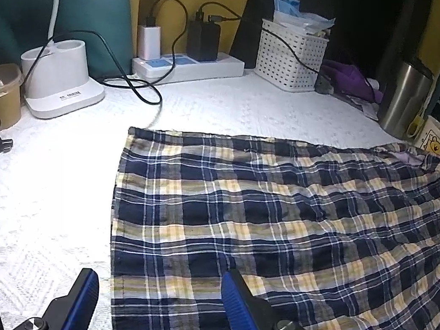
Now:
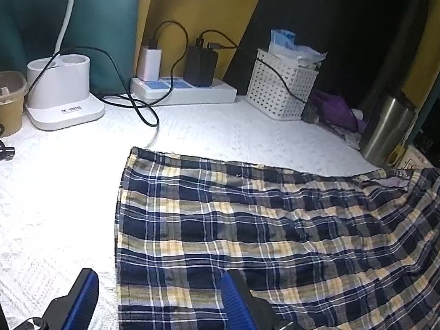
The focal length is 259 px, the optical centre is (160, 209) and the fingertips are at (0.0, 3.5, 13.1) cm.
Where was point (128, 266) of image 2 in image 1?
[122, 255]
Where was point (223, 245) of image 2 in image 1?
[229, 227]
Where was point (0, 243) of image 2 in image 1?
out of view
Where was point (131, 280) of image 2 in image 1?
[126, 271]
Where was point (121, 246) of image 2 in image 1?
[116, 233]
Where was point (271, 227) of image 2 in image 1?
[283, 205]
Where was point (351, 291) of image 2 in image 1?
[373, 275]
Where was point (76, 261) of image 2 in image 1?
[71, 251]
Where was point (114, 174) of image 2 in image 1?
[115, 158]
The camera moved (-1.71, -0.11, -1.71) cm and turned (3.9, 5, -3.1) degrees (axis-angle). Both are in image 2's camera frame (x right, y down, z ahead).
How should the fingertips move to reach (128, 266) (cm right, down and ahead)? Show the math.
Same point in image 1: (122, 255)
Lens distortion: small
Corrected for the turn = (122, 255) rotated by (-3.9, -5, 3.1) degrees = (95, 272)
Disparity in x = 95 − 128 = -33 px
Pixels from centre = 95 − 160 = -65 px
Depth = (focal length × move right − pixels from centre × move ahead) ÷ disparity = (259 × (-1.71) − (-65) × (-1.71)) ÷ (-33) = (-442.89 − 111.15) ÷ (-33) = -554.04 ÷ (-33) = 16.8 cm
Right of the camera = (x − centre x) × depth ÷ focal length = (128 − 160) × 16.8 ÷ 259 = -2.1 cm
Down from the camera = (y − centre y) × depth ÷ focal length = (266 − 209) × 16.8 ÷ 259 = 3.7 cm
From the fingertips = (right, down, depth) − fingertips = (-2.1, 3.7, 16.8) − (0.0, 3.5, 13.1) = (-2.1, 0.2, 3.7) cm
Is that point where the fingertips would close? no
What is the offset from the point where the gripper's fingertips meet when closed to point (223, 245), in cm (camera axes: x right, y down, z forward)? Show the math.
Same point in image 1: (229, 227)
Lens distortion: small
Corrected for the turn = (229, 227) rotated by (-3.9, -5, 3.1) degrees = (204, 247)
Disparity in x = 204 − 223 = -19 px
Pixels from centre = 204 − 160 = 44 px
Depth = (focal length × move right − pixels from centre × move ahead) ÷ disparity = (259 × (-1.71) − 44 × (-1.71)) ÷ (-19) = (-442.89 − (-75.24)) ÷ (-19) = -367.65 ÷ (-19) = 19.3 cm
Right of the camera ≈ 4.9 cm
Down from the camera ≈ 2.7 cm
From the fingertips = (right, down, depth) − fingertips = (4.9, 2.7, 19.3) − (0.0, 3.5, 13.1) = (4.9, -0.8, 6.2) cm
Is that point where the fingertips would close? no
